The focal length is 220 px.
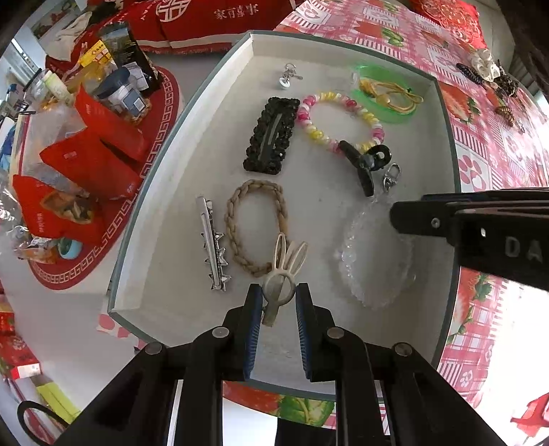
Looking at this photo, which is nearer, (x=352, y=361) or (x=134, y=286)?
(x=352, y=361)

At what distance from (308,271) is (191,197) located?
0.10 m

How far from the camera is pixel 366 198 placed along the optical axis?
0.480ft

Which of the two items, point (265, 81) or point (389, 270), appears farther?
point (265, 81)

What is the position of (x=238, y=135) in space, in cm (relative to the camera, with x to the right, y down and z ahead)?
(-2.9, -7.0, 16.6)

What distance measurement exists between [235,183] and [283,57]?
16.4cm

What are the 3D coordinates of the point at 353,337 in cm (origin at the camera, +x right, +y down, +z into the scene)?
(2.9, 4.2, 7.0)

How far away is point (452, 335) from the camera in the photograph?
12.1cm

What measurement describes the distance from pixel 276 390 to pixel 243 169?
0.14m

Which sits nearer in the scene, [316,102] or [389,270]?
[389,270]

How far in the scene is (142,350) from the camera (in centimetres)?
6.1

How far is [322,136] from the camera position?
157 millimetres

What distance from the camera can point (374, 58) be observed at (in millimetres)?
166

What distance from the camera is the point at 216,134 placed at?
0.17 metres

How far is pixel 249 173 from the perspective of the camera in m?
0.15

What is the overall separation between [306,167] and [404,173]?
8.0 cm

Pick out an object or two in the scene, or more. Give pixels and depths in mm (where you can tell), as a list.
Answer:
- cream bunny-ear hair clip (290,254): 134 mm
- shallow grey tray (163,189): 142 mm
- silver spiked clip (213,243): 139 mm
- pink-and-yellow bead bracelet (310,125)
- black beaded barrette (270,135): 155 mm
- green bangle (385,114)

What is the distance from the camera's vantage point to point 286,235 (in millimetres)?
139
